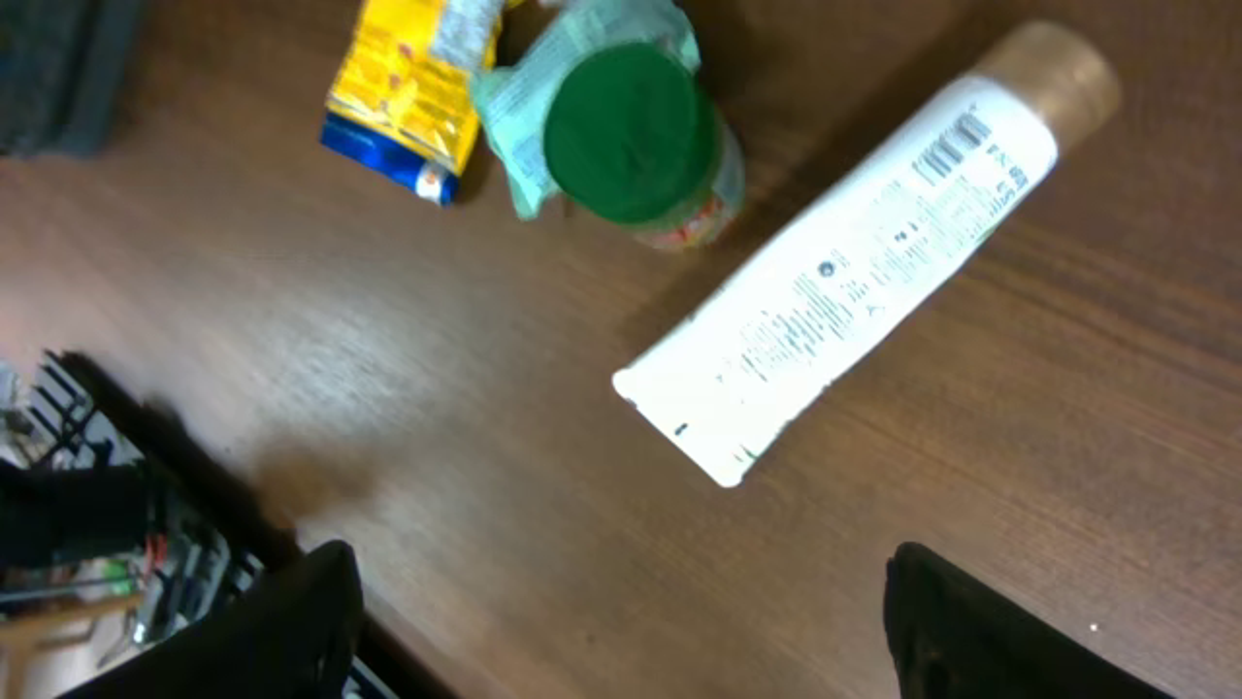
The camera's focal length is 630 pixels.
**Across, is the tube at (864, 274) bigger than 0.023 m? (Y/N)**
Y

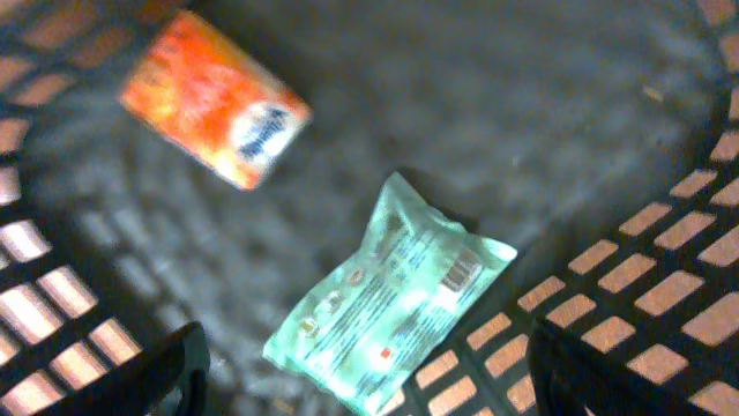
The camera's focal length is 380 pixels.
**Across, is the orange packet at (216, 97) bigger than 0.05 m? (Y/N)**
Y

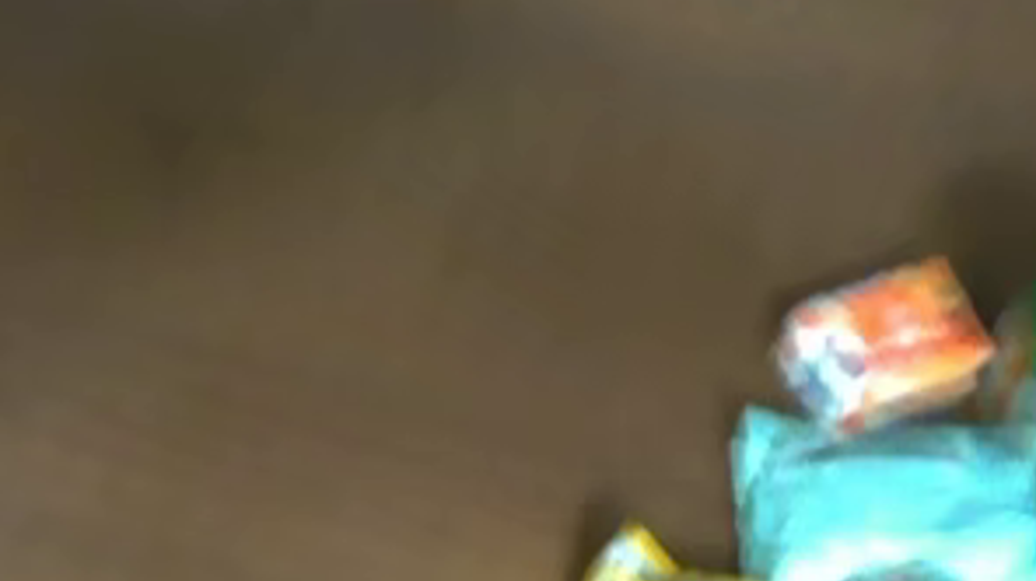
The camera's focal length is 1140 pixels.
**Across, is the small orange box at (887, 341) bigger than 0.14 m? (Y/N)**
N

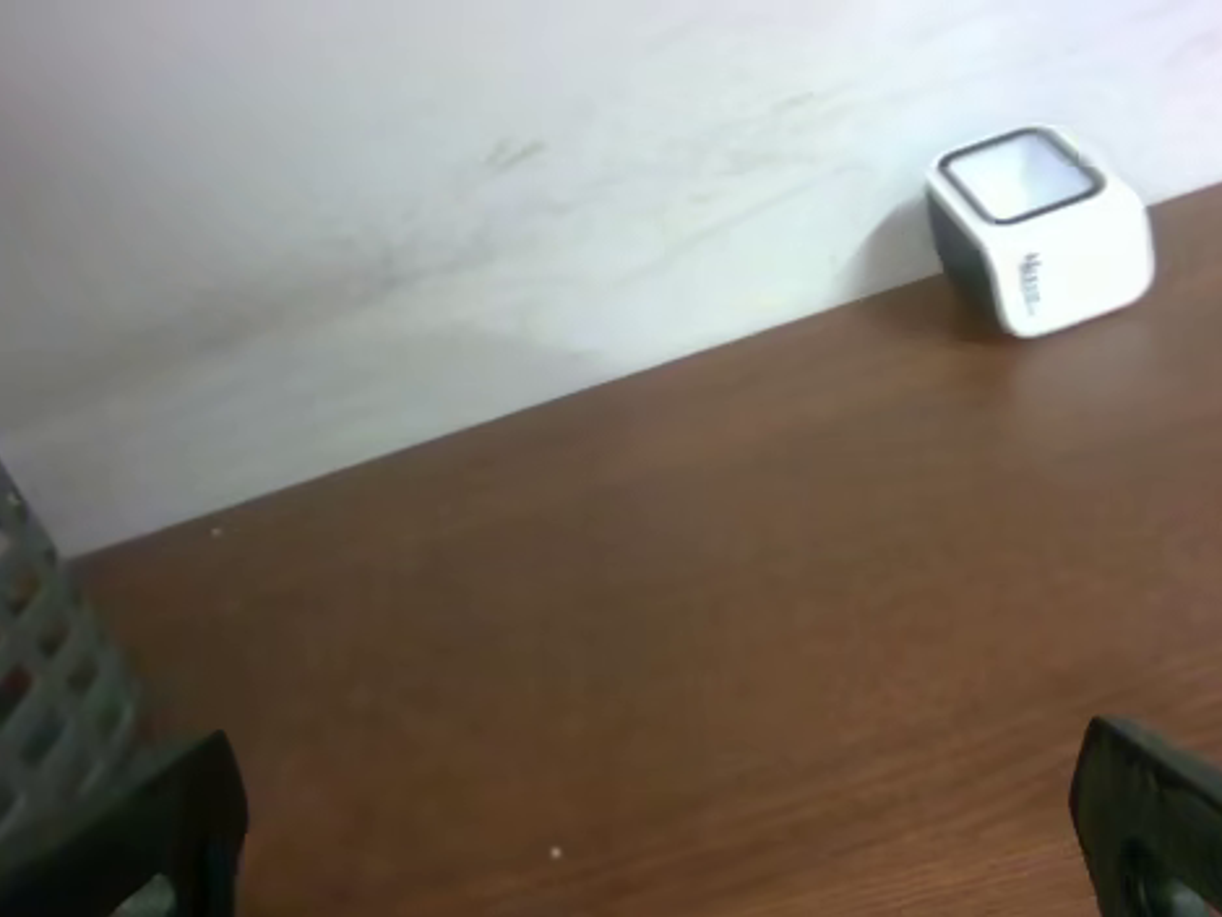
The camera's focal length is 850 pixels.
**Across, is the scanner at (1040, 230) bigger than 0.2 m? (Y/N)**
N

